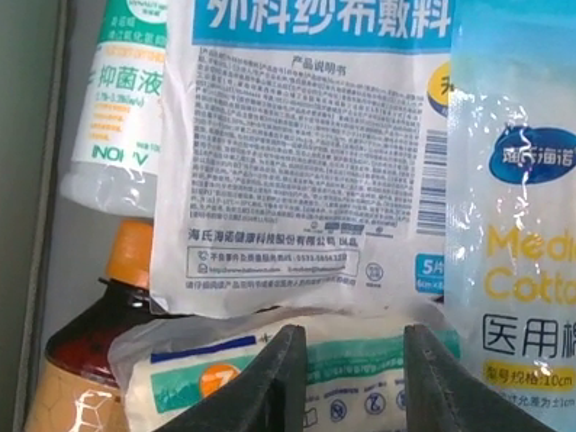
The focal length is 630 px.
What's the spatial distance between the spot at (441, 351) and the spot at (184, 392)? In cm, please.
About 6.3 cm, straight-line.
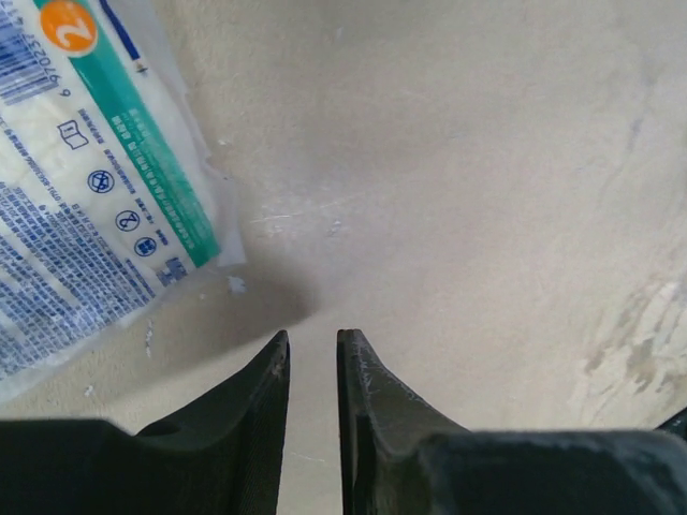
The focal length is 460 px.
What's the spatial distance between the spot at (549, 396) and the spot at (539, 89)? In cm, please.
About 16.6 cm, straight-line.
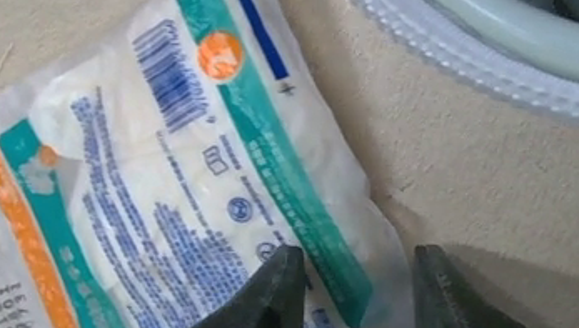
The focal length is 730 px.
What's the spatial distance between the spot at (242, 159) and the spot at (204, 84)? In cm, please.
About 1.7 cm, straight-line.
